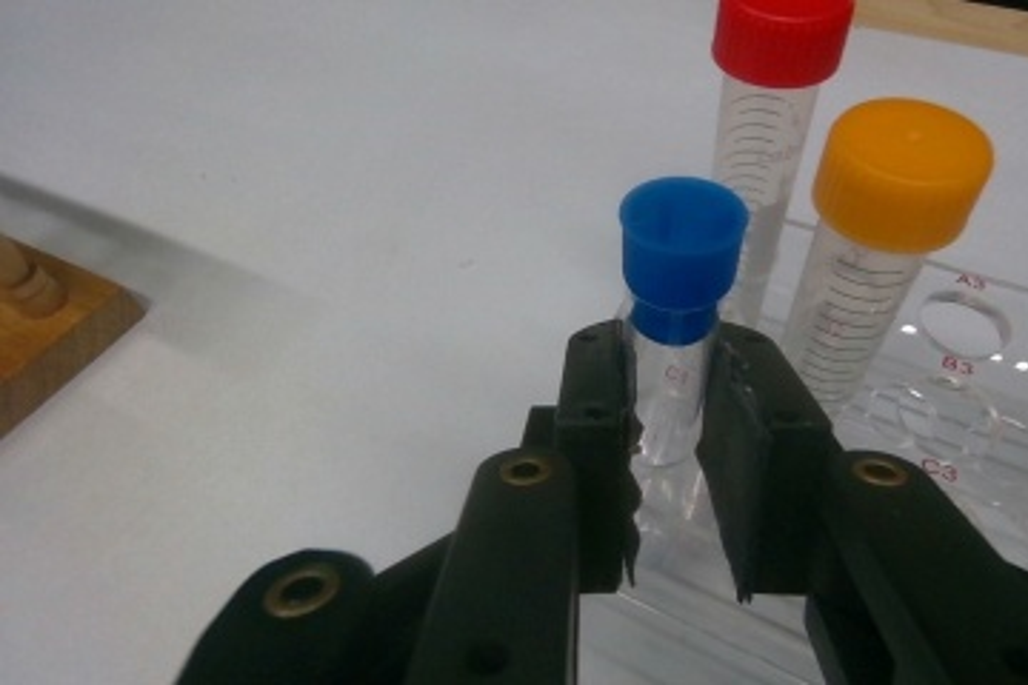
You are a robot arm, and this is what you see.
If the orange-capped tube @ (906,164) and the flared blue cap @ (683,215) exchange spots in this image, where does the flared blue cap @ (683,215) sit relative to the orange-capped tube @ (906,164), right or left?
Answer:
right
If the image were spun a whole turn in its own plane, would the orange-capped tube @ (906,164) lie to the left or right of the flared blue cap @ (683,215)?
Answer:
right
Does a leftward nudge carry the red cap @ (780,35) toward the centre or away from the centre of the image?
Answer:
toward the centre
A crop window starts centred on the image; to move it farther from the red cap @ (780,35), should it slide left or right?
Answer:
left
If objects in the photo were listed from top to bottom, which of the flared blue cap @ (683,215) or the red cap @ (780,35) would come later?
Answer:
the flared blue cap
